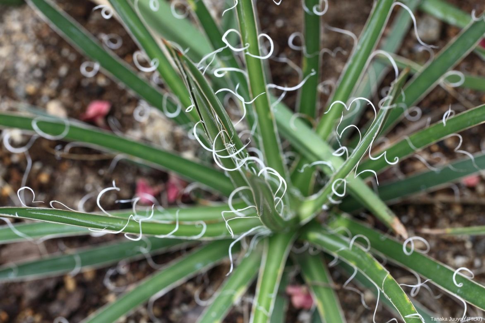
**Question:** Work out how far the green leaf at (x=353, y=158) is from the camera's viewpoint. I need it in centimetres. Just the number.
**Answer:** 35.1

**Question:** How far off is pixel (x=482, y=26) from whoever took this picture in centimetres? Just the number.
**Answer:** 40.6

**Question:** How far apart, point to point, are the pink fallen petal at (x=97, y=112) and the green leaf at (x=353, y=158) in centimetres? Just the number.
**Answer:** 28.7

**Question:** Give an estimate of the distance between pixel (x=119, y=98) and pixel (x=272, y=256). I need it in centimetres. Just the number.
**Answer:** 22.3

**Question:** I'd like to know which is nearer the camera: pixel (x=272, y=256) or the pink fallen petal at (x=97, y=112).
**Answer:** pixel (x=272, y=256)

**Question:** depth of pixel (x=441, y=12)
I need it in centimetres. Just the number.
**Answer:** 51.1

